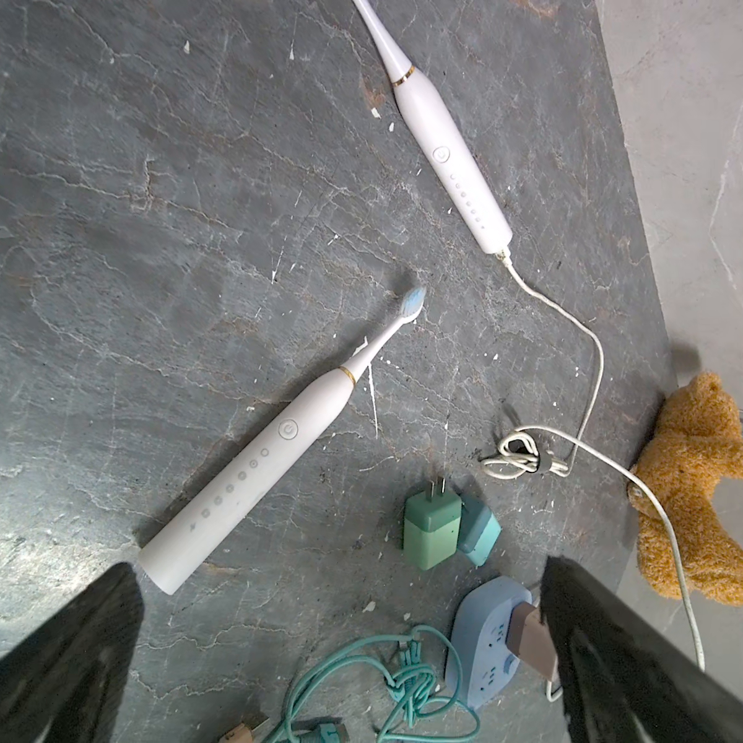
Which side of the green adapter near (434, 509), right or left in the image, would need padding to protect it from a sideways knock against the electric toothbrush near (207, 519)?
Left.

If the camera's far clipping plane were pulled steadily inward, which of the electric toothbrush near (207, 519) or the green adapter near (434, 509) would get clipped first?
The green adapter.

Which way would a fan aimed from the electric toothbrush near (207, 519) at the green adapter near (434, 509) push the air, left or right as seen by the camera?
Right.

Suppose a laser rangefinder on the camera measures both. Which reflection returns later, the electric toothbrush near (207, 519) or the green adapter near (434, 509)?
The green adapter.

